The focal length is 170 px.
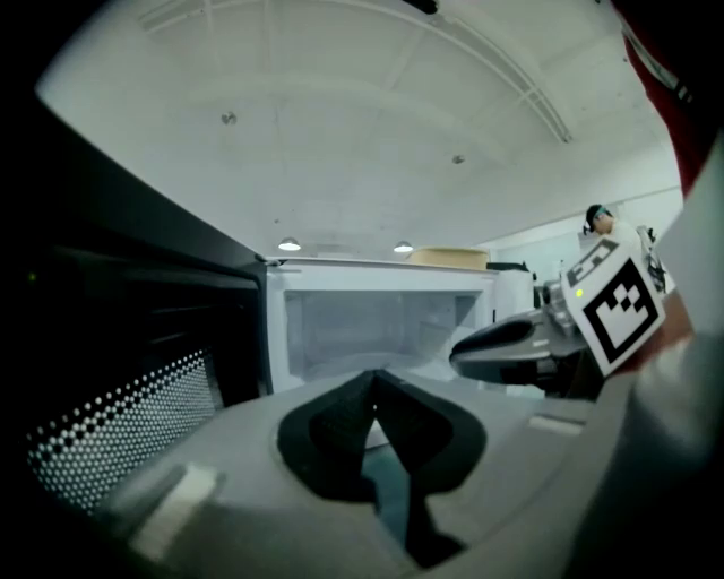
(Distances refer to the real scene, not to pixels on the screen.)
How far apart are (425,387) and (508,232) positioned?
13.359ft

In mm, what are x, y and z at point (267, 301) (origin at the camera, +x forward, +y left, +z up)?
(150, 97, -14)

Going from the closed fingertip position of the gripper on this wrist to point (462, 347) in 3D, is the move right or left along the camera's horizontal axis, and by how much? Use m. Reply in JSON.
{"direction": "right", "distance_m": 0.101}

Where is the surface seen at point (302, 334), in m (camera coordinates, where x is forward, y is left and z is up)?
(0.401, 0.164, -0.118)

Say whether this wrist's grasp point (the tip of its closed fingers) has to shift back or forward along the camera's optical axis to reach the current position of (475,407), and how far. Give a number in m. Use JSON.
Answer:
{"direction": "back", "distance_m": 0.053}

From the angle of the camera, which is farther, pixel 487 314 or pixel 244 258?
pixel 487 314

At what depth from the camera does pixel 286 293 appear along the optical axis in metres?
0.165

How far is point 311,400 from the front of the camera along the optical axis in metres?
0.070

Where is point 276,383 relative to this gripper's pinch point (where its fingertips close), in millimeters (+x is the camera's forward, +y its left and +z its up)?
(38, 101, -45)

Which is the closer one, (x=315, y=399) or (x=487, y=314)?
(x=315, y=399)

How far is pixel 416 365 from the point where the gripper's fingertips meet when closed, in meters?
0.317

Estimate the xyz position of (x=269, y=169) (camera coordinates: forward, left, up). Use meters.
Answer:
(2.563, 1.844, 2.203)

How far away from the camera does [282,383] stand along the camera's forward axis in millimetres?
153

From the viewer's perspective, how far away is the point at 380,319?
48.1cm

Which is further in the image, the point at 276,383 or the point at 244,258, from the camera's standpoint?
the point at 276,383

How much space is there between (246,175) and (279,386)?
3.897 m

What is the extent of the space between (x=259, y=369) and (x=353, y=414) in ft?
0.320

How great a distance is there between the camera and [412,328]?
1.475 feet

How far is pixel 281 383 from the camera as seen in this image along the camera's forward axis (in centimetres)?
15.2

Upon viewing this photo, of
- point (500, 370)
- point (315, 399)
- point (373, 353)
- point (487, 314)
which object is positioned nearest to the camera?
point (315, 399)

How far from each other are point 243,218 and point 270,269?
4660 mm

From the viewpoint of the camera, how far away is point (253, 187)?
2.828 metres

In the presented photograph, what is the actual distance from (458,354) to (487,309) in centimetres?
13.1

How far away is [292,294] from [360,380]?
12.2cm

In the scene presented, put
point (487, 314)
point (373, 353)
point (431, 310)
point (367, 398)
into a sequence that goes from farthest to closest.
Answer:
point (373, 353), point (431, 310), point (487, 314), point (367, 398)

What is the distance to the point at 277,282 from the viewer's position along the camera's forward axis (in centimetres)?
15.7

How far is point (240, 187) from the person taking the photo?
262.6 centimetres
